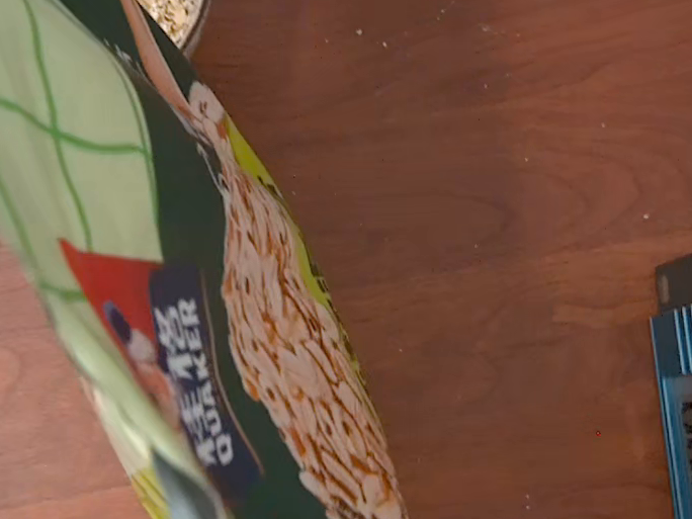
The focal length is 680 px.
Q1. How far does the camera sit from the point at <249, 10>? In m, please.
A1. The z-distance from the camera to the point at <249, 10> is 0.312 meters.

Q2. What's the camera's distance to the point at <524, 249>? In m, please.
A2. The camera is separated from the point at <524, 249> by 0.301 meters.

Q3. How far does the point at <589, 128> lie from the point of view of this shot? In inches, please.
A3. The point at <589, 128> appears at a camera distance of 12.4 inches.

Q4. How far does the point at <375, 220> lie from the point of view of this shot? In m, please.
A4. Seen from the camera, the point at <375, 220> lies at a depth of 0.298 meters.

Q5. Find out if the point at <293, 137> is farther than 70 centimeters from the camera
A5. No

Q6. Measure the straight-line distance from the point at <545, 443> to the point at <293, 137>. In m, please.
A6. The Euclidean distance from the point at <545, 443> to the point at <293, 137> measures 0.163 meters.

